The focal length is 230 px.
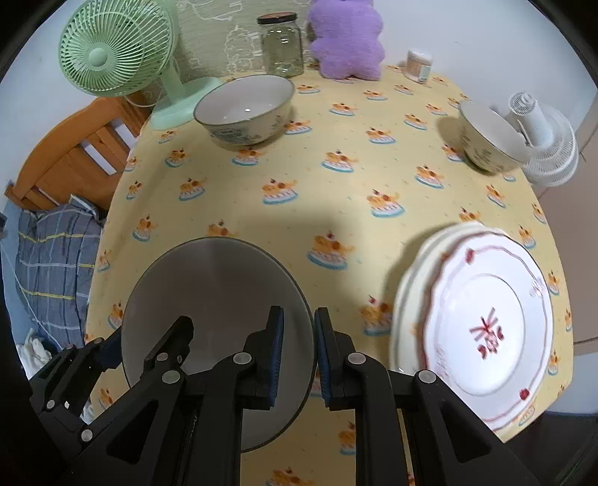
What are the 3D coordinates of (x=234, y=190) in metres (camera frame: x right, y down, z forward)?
(-0.073, -0.076, 0.253)

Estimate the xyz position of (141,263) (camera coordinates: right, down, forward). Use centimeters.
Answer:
(-18.6, 0.9, 23.1)

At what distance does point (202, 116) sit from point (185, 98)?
199mm

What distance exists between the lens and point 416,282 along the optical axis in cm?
15.8

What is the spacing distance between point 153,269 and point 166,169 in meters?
0.23

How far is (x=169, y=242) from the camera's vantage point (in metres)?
0.24

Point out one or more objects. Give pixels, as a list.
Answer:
- smaller patterned bowl (486,138)
- white fan (541,142)

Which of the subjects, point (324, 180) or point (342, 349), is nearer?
point (342, 349)

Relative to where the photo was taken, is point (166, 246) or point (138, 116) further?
point (138, 116)

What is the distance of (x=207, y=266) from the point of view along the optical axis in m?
0.14

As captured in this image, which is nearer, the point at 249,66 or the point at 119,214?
the point at 119,214

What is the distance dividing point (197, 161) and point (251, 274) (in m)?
0.23

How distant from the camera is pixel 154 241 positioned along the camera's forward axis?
0.786 ft

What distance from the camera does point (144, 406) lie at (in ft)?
0.16

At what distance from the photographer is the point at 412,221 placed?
221mm

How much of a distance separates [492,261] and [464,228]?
4.3 cm

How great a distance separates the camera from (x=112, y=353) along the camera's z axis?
10.1 cm

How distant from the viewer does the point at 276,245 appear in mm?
224
